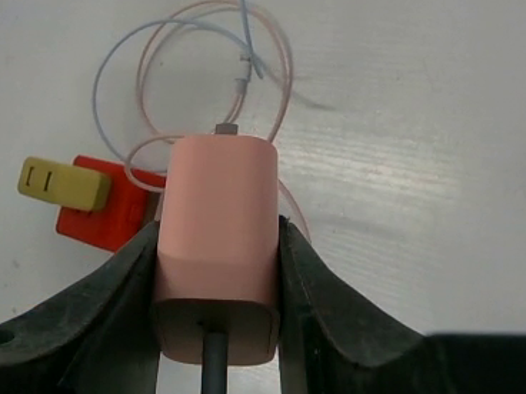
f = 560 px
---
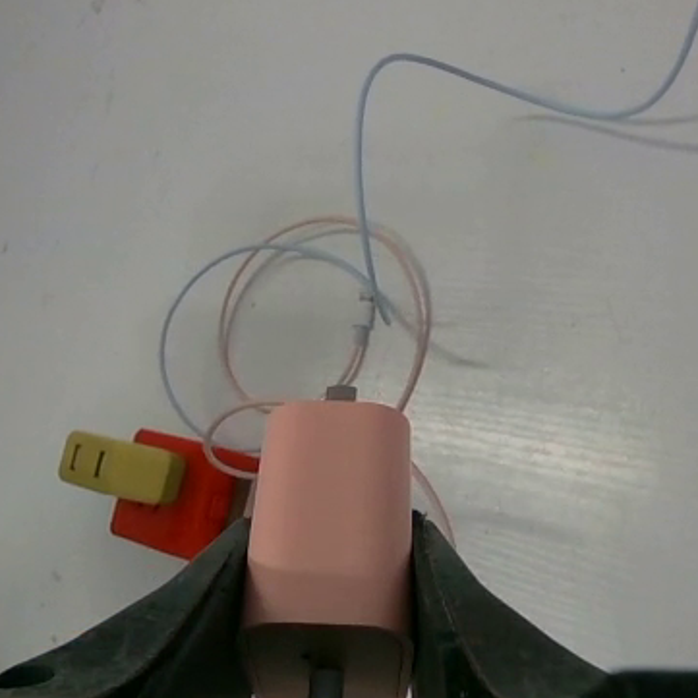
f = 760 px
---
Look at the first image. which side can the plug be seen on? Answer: Left.
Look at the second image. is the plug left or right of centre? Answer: Left.
